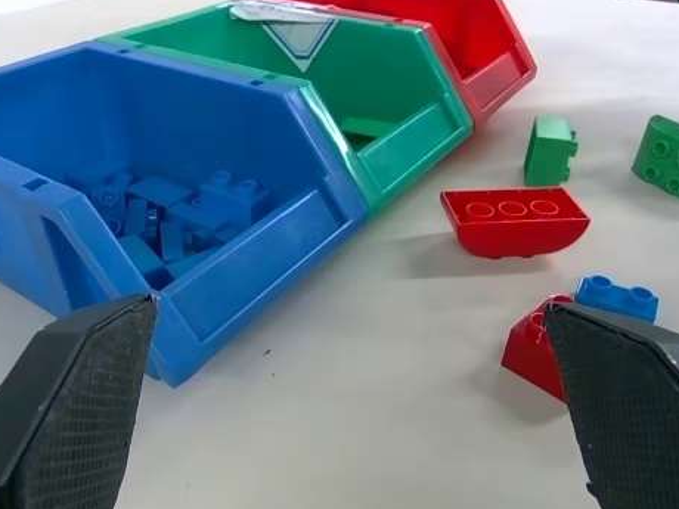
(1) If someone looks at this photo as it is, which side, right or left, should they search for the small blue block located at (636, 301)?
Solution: Right
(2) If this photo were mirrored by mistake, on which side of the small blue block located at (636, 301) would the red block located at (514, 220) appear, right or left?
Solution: Right
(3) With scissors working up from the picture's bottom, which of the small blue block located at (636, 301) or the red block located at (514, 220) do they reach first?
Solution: The small blue block
